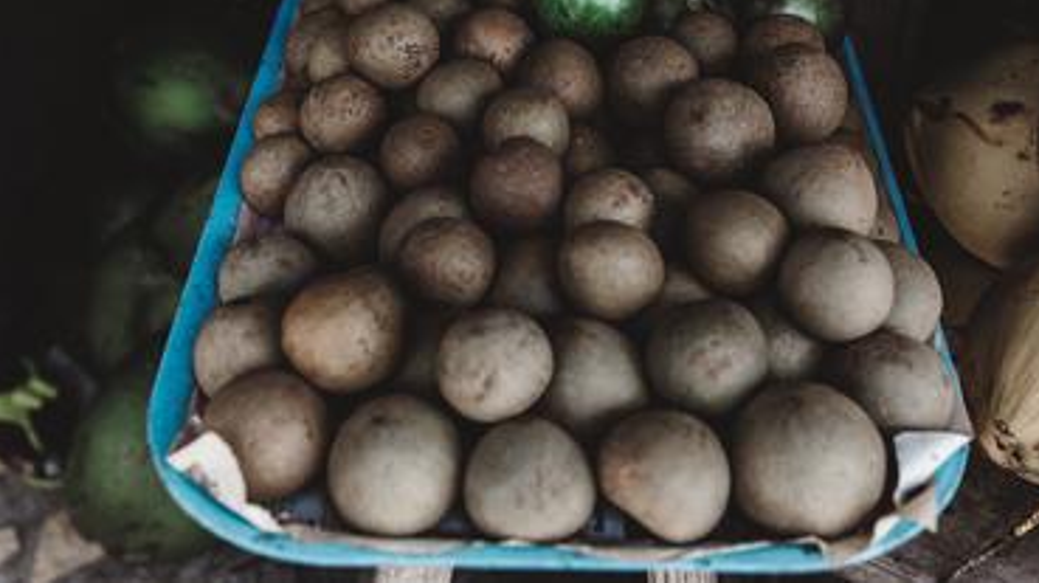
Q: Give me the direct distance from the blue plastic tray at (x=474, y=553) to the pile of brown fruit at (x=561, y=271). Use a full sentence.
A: The Euclidean distance from the blue plastic tray at (x=474, y=553) to the pile of brown fruit at (x=561, y=271) measures 13.9 centimeters.
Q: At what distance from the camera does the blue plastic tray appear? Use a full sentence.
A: The blue plastic tray lies at roughly 75.1 centimeters from the camera.
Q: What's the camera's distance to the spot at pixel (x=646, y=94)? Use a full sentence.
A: The range from the camera to the spot at pixel (x=646, y=94) is 88.3 centimeters.
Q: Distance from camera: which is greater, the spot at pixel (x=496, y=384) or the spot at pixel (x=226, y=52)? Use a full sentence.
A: Given the spot at pixel (x=496, y=384) and the spot at pixel (x=226, y=52), the farther one from the lens is the spot at pixel (x=226, y=52).
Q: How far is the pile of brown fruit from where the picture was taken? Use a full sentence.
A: From the lens, the pile of brown fruit is about 79.3 centimeters away.
